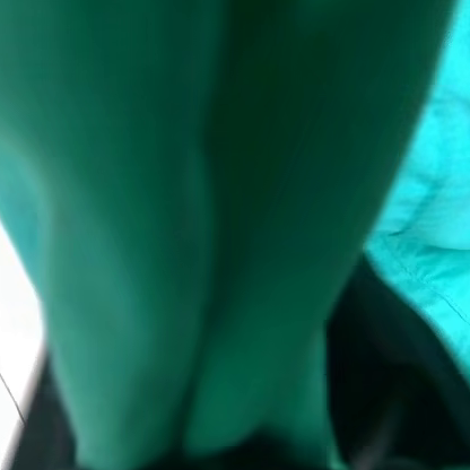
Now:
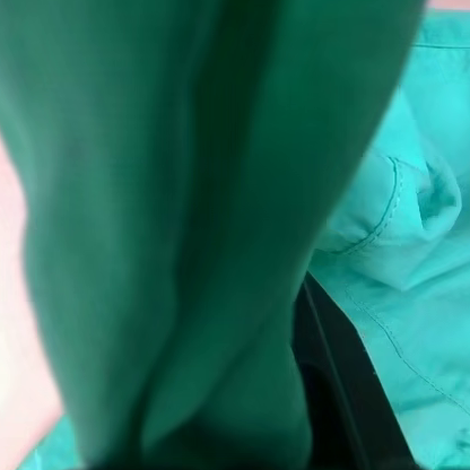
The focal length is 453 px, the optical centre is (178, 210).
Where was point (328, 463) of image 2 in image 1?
on the gripper
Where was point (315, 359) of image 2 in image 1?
on the gripper
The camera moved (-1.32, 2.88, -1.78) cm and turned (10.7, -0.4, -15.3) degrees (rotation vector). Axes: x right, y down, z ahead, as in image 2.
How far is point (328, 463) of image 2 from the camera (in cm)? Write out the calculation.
Match in image 1: it moves with the camera, so can't triangulate
Estimated depth ≈ 6.4 cm
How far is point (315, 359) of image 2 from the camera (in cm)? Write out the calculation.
Match in image 1: it moves with the camera, so can't triangulate
Estimated depth ≈ 6.9 cm
